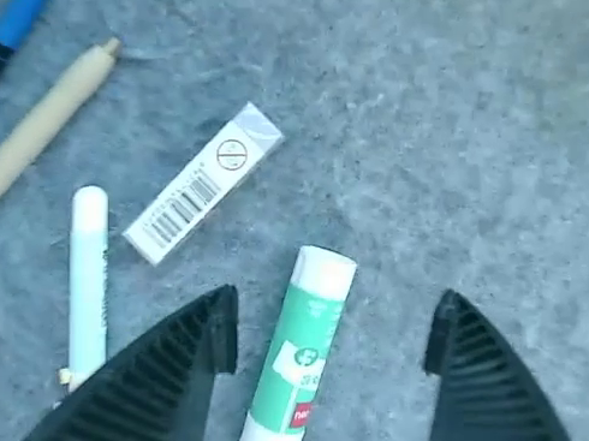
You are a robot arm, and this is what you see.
Which vertical edge of the picture, left or right, is nearest to the small white box @ (202,185)?
=> left
Should a planner that only sees the right half of the picture be able to grasp the small white box @ (202,185)?
=> no
